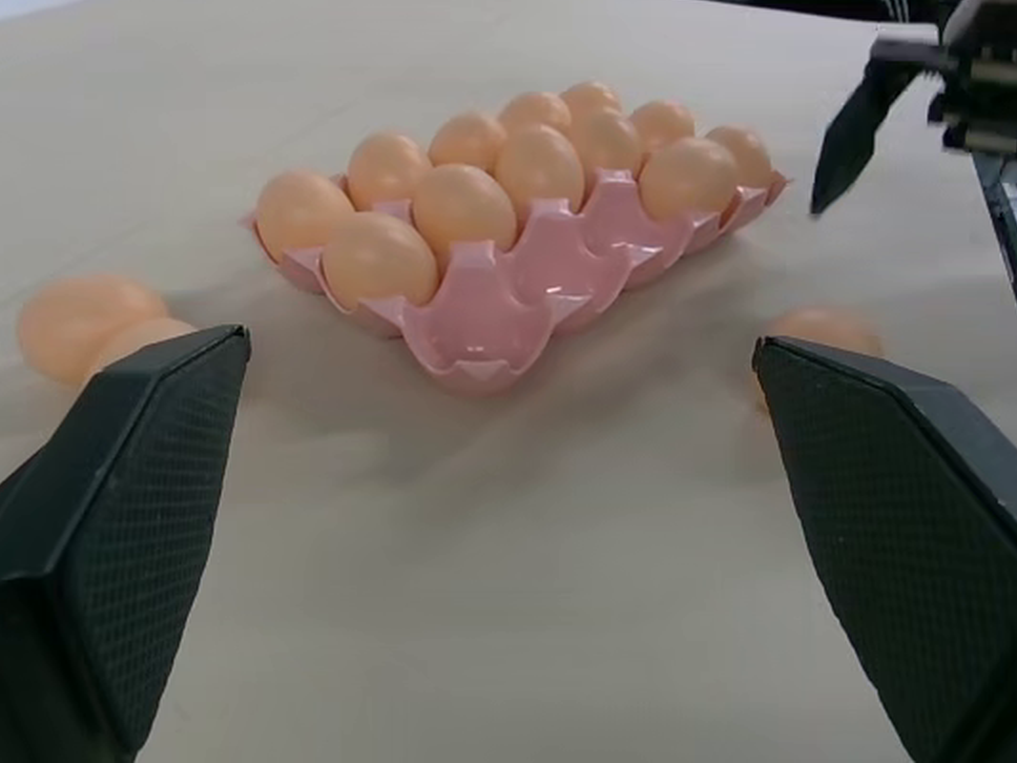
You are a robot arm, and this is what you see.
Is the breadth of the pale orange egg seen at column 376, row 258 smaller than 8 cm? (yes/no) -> Yes
